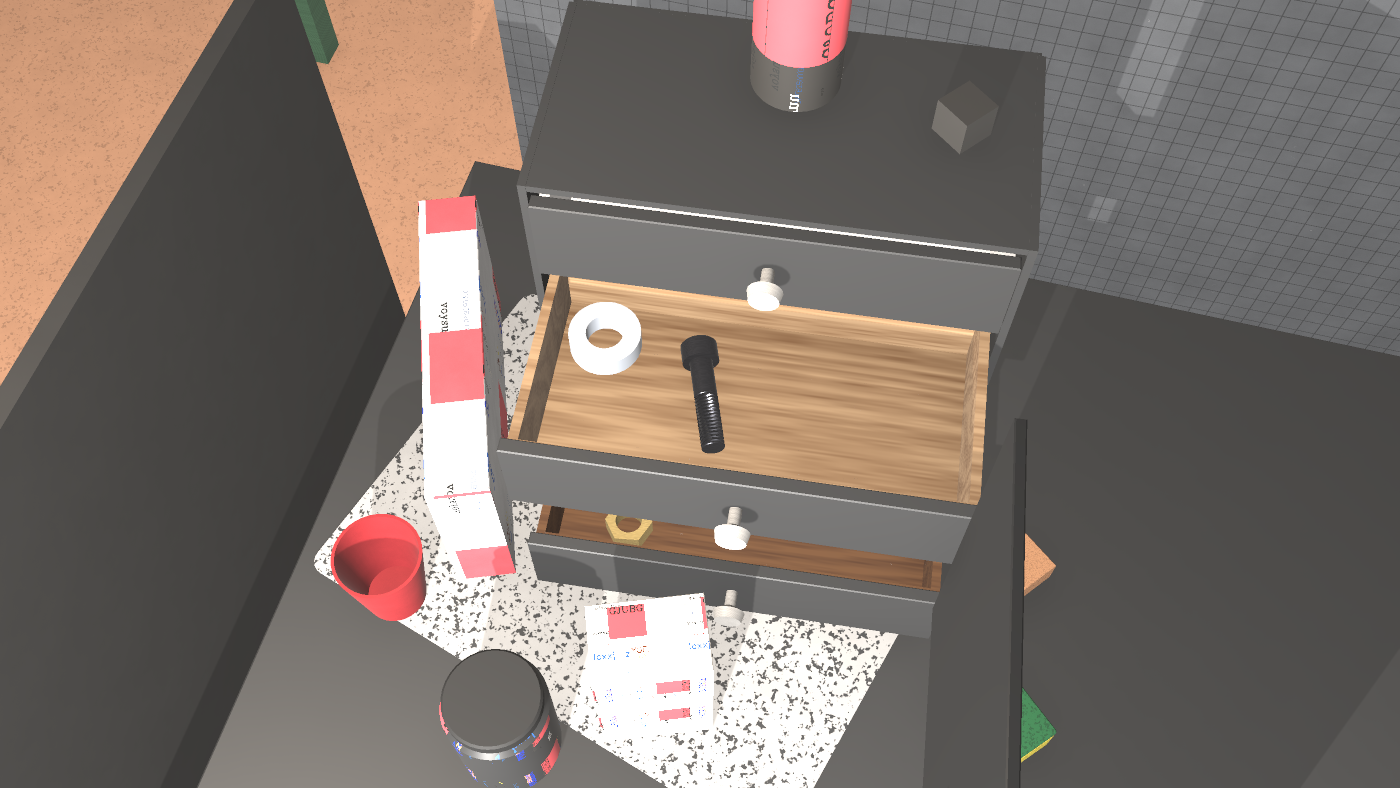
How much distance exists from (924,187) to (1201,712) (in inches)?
21.97

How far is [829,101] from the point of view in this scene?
3.337ft

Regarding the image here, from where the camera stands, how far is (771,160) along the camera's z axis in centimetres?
99.7

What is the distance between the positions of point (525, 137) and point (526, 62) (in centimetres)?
13.8

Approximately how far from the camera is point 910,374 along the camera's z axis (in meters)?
1.124

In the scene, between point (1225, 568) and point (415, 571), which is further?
point (1225, 568)

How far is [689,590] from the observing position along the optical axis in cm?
120.1

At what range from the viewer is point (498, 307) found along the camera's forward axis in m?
1.369

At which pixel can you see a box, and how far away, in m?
(651,666), 1.038 m

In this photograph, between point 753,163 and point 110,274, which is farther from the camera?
point 110,274

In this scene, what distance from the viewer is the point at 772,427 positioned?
1099 mm

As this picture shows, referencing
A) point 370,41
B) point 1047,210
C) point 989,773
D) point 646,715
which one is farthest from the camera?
point 370,41

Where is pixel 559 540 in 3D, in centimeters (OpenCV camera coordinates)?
(-12.3, 12.8, 116.6)

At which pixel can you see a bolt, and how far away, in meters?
(704, 389), 1.088 meters

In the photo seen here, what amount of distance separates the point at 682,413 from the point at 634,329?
84 mm

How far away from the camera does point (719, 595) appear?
1200 mm

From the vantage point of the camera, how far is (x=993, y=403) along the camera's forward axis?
1344 millimetres

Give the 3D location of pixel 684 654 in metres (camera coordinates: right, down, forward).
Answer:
(-0.012, 0.204, 1.043)

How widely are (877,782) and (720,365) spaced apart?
0.388m
